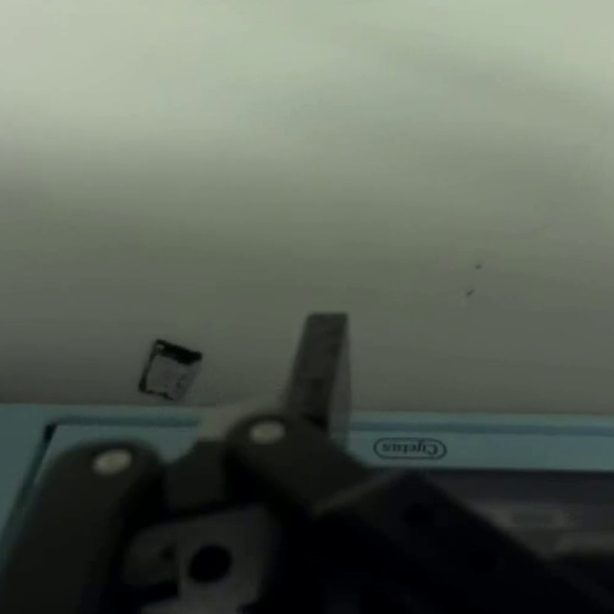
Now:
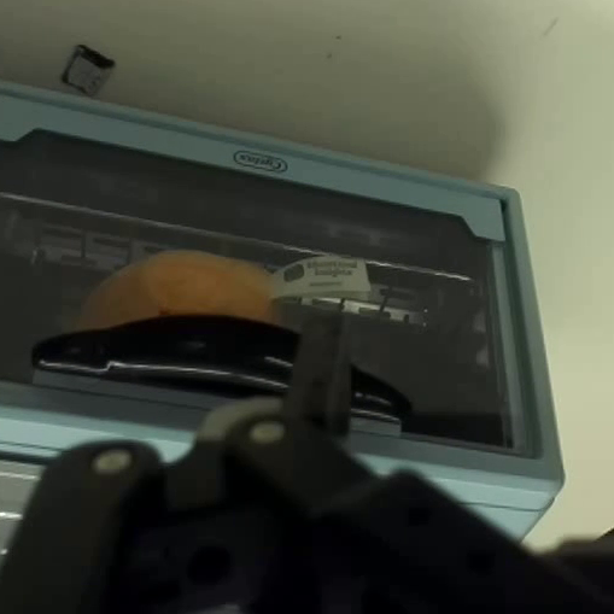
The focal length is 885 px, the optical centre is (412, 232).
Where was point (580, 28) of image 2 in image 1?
out of view
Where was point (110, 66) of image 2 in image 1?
[196, 360]
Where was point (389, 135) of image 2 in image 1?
[558, 378]
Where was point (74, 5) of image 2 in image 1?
[144, 292]
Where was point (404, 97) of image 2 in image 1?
[571, 325]
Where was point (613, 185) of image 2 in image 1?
out of view
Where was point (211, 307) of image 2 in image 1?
out of view
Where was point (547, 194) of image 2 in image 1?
out of view
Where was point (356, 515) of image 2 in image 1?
on the gripper
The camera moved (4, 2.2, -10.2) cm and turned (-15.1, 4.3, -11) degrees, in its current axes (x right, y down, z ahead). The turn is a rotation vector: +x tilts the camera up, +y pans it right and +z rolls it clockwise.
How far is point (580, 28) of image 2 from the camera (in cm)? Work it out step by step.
Same point in image 1: out of view, so can't triangulate
Depth by eye ~ 42.0 cm
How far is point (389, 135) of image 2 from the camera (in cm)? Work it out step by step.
Same point in image 1: (558, 378)
Lens distortion: small
Corrected for the turn = (558, 378) rotated by (15.1, -4.3, 11) degrees = (482, 163)
Parallax in x = 482 - 389 = 93 px
Pixels from centre = 482 - 412 = 70 px
Depth = (focal length * move right - pixels from centre * move ahead) / parallax = (885 * 4 - 70 * (-10.2)) / 93 = (3540 - (-714)) / 93 = 4254 / 93 = 45.7 cm
